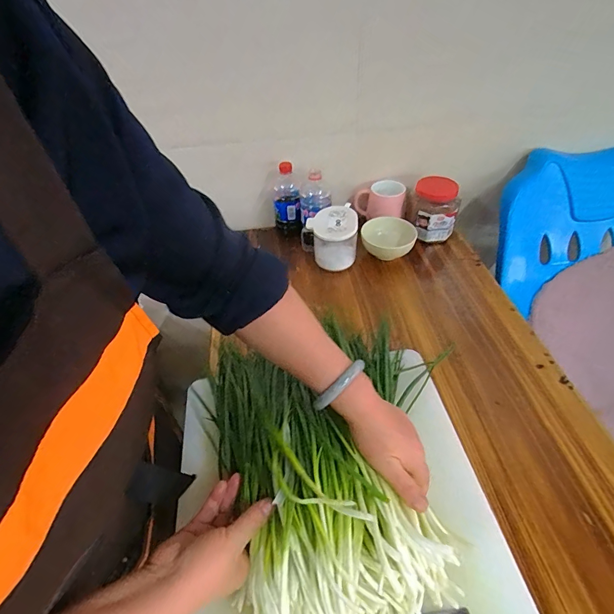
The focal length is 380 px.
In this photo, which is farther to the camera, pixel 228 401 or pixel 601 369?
pixel 601 369

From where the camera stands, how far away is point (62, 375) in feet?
0.655

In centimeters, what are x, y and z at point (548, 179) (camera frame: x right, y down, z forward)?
(57.6, -30.4, 90.8)

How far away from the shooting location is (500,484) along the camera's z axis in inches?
19.75

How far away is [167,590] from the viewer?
306mm

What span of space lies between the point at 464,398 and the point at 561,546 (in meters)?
0.205

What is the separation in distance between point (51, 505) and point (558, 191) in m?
1.095

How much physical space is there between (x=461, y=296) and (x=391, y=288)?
0.136 metres

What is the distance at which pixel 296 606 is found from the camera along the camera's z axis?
341 millimetres

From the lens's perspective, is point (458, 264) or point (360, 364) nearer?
point (360, 364)

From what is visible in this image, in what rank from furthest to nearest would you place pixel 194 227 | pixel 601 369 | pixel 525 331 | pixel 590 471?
pixel 601 369, pixel 525 331, pixel 590 471, pixel 194 227

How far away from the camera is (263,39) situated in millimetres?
839

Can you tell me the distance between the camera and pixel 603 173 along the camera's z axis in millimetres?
892

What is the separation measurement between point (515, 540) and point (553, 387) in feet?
0.827

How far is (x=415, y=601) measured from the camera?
0.347 metres

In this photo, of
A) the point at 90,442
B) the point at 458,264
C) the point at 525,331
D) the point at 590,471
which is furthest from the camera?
the point at 458,264

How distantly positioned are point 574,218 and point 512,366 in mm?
541

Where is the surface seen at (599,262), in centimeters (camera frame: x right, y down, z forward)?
(72.1, -10.9, 93.9)

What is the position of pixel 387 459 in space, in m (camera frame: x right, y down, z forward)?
(0.081, 0.154, 0.383)

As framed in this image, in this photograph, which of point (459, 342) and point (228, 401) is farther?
point (459, 342)

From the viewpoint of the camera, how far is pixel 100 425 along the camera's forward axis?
0.223 meters

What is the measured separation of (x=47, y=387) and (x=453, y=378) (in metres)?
0.561

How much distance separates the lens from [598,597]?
1.358ft
